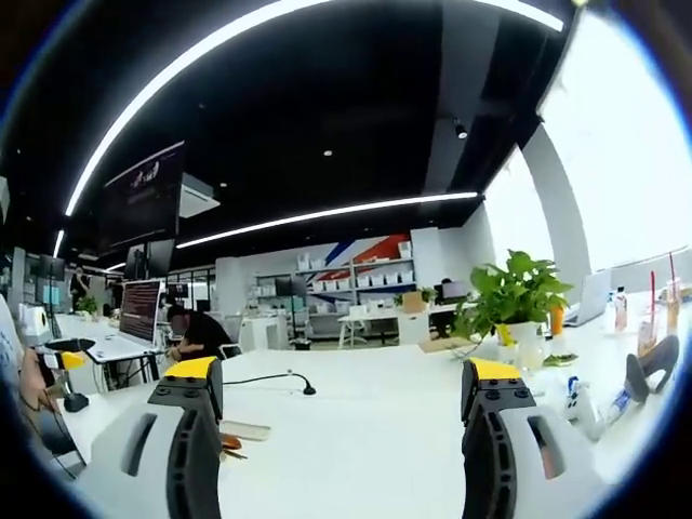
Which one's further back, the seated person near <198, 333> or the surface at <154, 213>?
the seated person near <198, 333>
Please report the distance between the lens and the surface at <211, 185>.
3.1 metres
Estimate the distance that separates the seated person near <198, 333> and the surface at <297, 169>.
2.5 metres
